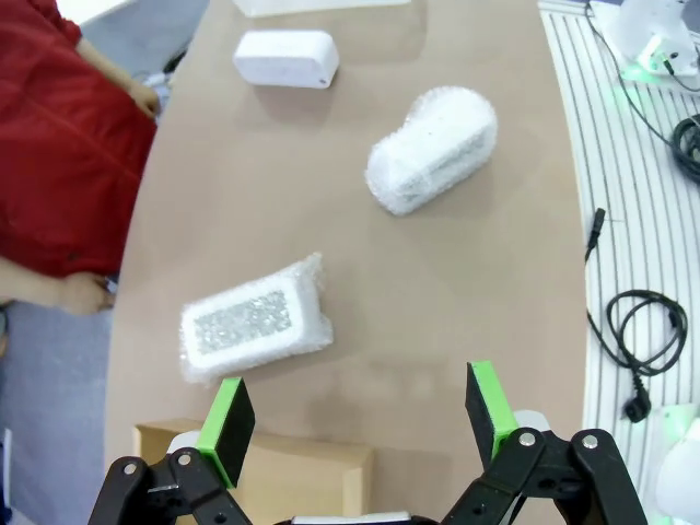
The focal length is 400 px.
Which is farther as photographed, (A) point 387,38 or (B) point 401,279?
(A) point 387,38

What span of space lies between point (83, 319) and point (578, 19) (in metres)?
2.140

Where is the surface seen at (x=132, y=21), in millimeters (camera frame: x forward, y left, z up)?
(2068, 1513, 1707)

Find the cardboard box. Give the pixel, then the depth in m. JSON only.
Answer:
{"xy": [264, 481], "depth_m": 0.399}

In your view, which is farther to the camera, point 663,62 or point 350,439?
point 663,62

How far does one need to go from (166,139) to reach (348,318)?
393mm

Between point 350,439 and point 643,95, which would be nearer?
point 350,439

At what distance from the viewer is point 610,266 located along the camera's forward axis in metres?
0.510

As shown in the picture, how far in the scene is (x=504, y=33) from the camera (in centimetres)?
48.7

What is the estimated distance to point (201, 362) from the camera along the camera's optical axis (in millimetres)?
388

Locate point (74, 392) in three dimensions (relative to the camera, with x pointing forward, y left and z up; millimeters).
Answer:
(1532, 1341, -597)

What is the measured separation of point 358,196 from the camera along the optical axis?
1.518 ft

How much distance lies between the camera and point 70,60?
0.468m

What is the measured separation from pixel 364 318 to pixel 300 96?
1.038 ft

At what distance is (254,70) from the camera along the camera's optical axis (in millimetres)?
494

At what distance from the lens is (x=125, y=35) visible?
2.036 metres

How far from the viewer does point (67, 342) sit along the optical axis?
158.3 centimetres

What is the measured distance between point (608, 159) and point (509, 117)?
245mm
